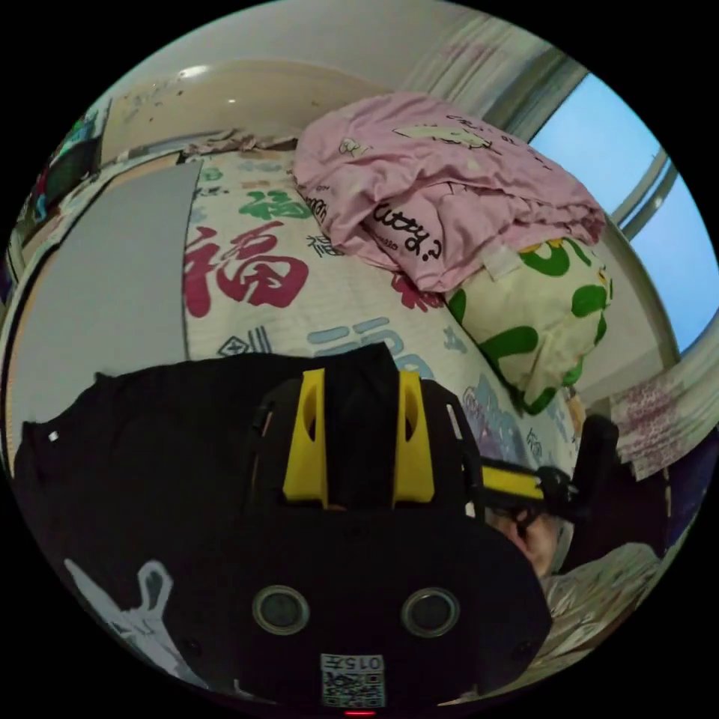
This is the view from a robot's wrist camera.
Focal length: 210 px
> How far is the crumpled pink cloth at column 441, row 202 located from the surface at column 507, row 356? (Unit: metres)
~0.314 metres
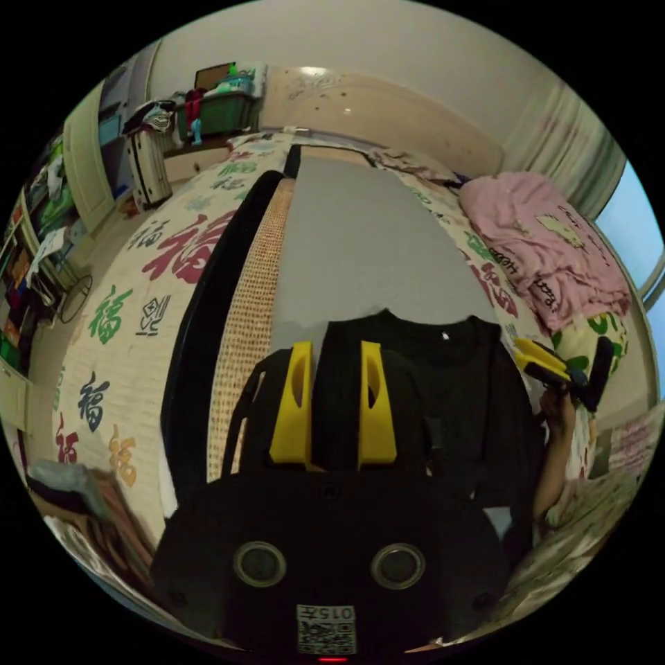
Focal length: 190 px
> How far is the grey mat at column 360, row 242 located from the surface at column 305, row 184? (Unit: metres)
~0.326 metres
